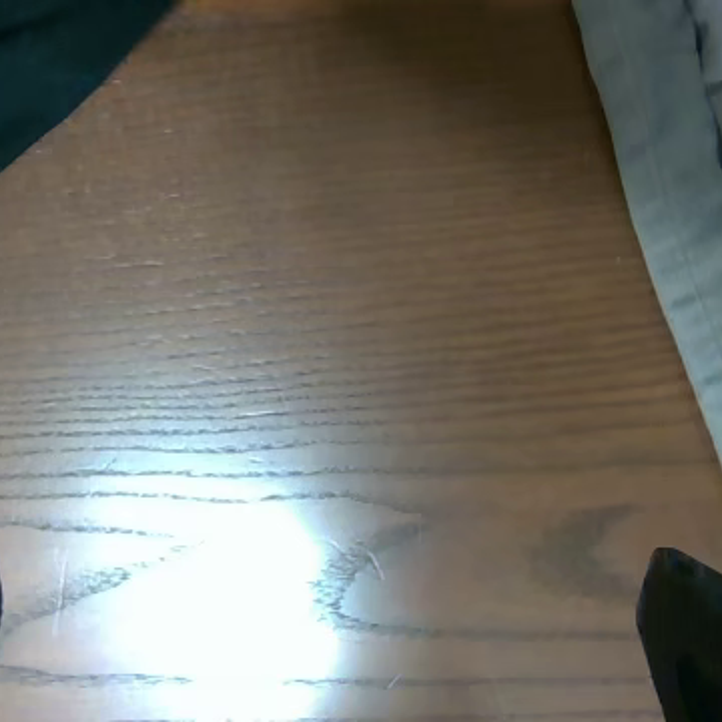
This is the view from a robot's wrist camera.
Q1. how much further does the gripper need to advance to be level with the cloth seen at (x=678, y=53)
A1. 16.0 cm.

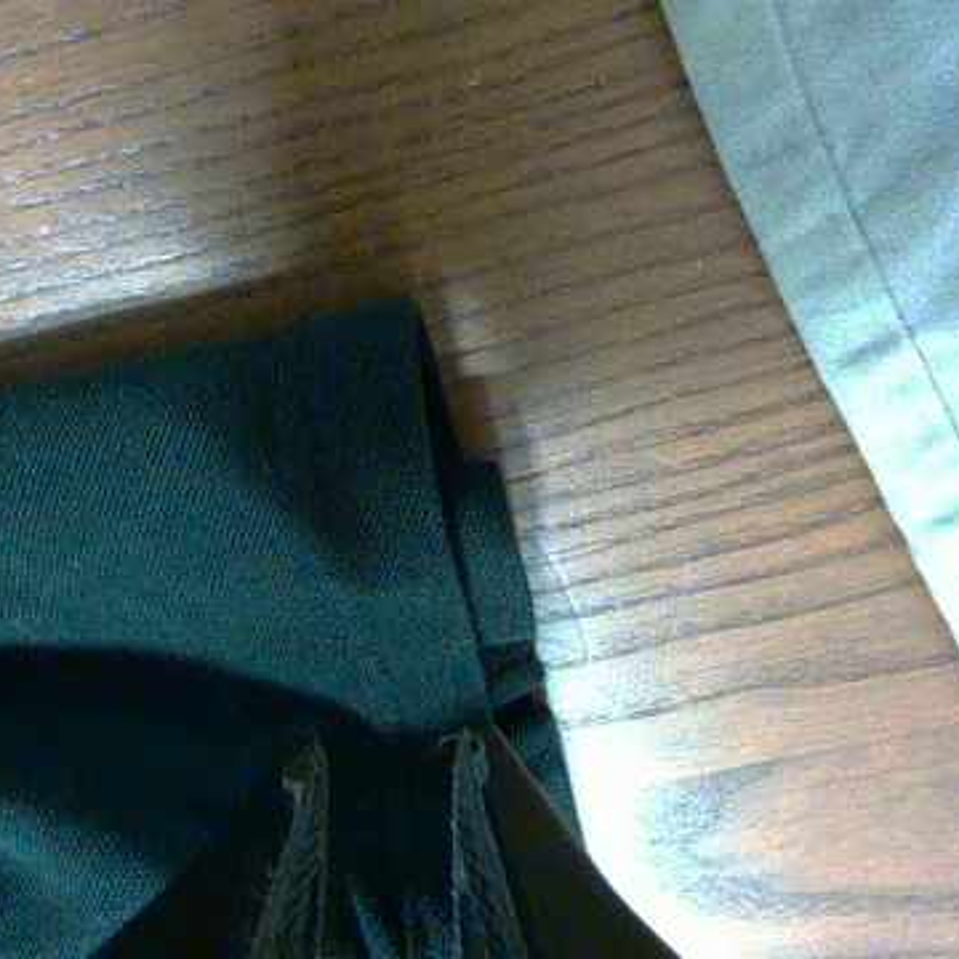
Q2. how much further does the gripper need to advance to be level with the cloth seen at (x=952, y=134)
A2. 4.7 cm.

